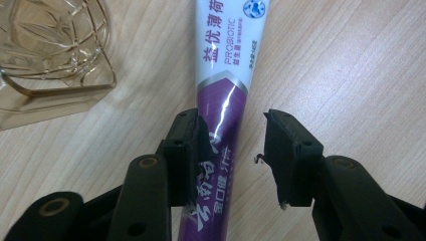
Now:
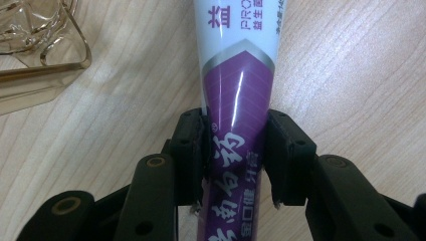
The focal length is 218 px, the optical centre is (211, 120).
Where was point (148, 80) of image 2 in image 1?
[155, 98]
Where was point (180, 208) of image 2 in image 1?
hidden
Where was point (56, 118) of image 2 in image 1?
[85, 126]
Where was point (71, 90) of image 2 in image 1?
[98, 105]
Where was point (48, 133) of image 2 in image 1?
[77, 137]
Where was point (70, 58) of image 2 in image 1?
[99, 82]
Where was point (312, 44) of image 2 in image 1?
[275, 73]
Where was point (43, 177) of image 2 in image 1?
[70, 173]
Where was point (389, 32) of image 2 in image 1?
[329, 65]
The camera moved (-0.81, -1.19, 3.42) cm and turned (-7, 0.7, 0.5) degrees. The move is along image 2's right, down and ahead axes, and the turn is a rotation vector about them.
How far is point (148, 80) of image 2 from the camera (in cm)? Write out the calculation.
In image 1: (155, 98)
Lens distortion: small
With the camera's turn undone = (155, 98) rotated by (7, -0.7, -0.5) degrees = (151, 71)
Disparity in y = 71 - 80 = -9 px, too small to triangulate
Depth ≈ 10.5 cm
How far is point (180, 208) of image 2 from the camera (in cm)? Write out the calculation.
In image 1: hidden, so can't triangulate
Depth ≈ 11.7 cm
